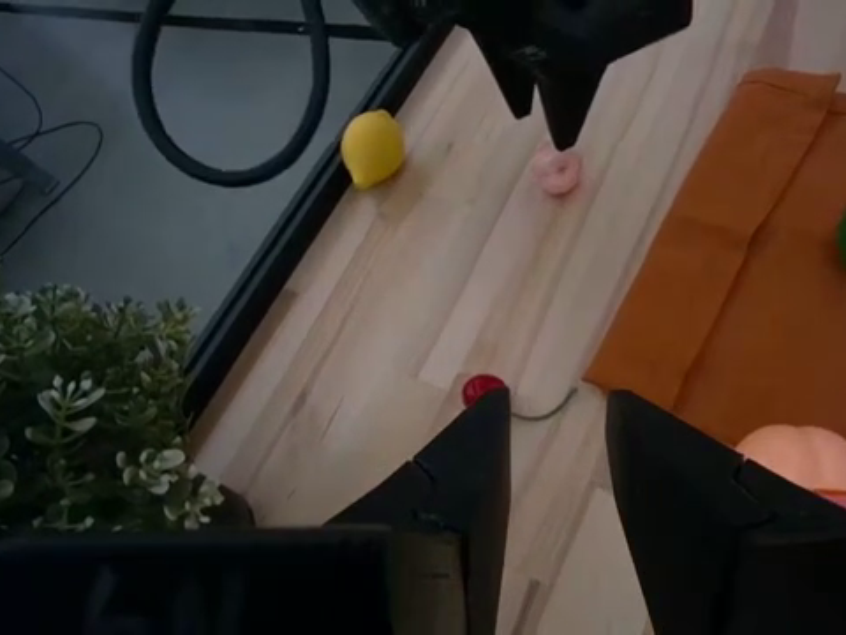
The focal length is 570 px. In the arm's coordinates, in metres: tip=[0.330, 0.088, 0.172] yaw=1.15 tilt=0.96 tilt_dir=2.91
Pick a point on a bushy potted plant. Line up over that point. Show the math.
Bushy potted plant: pixel (64, 380)
Going straight down, the gripper lands at: (634, 577)
Offset right in the image ≈ -0.178 m
Offset up in the image ≈ 0.047 m
Image right, in the arm's axes = (cos(yaw), sin(yaw)) = (cos(1.15), sin(1.15)) = (0.408, 0.913)
Image up, in the arm's axes = (-sin(yaw), cos(yaw)) = (-0.913, 0.408)
Move = offset right × image right + offset up × image up = -0.178 × (0.408, 0.913) + 0.047 × (-0.913, 0.408) = (-0.116, -0.143) m
New position = tip + move = (0.330, 0.088) + (-0.116, -0.143) = (0.214, -0.055) m
Length of the move = √((-0.116)² + (-0.143)²) = 0.184 m
Lined up before the move (within 0.02 m)? 0.184 ≥ 0.02, so no
